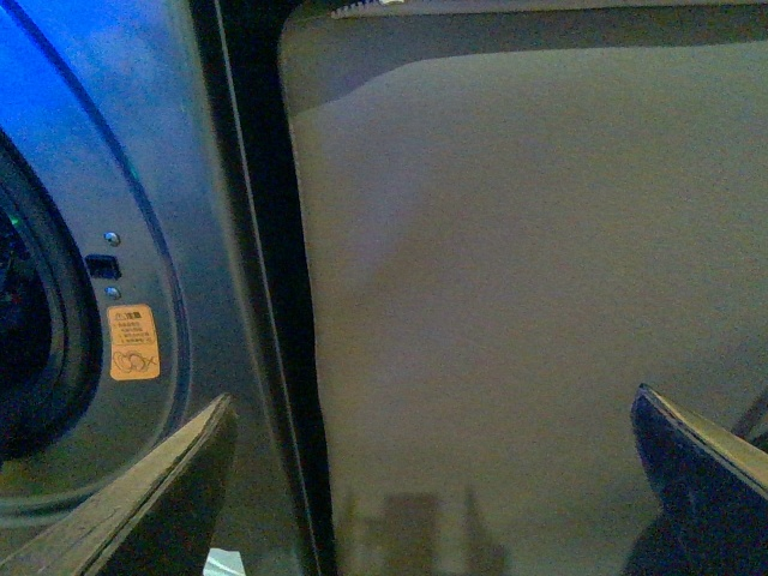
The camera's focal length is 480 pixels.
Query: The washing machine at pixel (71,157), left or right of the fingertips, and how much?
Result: The side offset from the fingertips to the washing machine at pixel (71,157) works out to 6.9 in to the left.
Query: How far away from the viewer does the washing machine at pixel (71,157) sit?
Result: The z-distance from the camera to the washing machine at pixel (71,157) is 10.0 in.
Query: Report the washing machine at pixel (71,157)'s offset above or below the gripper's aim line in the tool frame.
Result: In gripper coordinates, the vertical delta from the gripper's pointing axis to the washing machine at pixel (71,157) is 0.2 in up.
